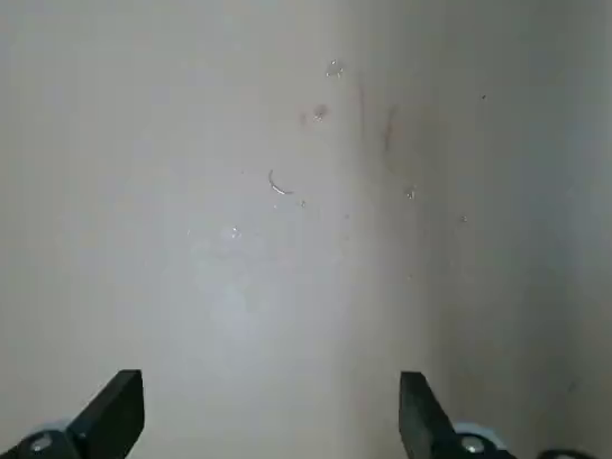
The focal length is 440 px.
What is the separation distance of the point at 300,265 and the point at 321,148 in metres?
0.15

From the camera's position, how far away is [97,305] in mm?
583

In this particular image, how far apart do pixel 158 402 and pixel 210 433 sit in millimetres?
86

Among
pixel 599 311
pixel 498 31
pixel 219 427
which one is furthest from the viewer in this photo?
pixel 219 427

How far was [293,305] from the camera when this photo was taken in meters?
0.57

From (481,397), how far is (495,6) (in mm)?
488

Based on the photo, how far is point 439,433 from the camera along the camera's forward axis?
10.5cm

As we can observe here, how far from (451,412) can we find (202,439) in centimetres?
35.0

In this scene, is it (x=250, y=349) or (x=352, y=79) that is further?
(x=250, y=349)

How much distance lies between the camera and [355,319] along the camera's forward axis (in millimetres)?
571

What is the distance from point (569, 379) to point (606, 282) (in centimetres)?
13.7

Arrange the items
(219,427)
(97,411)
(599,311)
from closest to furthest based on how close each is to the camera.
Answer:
(97,411) → (599,311) → (219,427)

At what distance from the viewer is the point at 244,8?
513mm

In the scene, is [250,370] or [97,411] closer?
[97,411]

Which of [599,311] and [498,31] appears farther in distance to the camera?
[599,311]

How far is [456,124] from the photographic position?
523 mm

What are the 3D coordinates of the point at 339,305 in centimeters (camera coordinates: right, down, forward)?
(4.4, 10.0, 56.9)

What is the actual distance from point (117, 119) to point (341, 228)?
313 millimetres

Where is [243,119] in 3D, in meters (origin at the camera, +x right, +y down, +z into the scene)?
(-0.077, -0.135, 0.534)

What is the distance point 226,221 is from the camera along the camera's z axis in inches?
21.91

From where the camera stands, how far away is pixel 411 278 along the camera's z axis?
55.8cm

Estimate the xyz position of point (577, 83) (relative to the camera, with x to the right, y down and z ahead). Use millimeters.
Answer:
(315, -170, 511)

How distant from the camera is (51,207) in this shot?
1.843ft
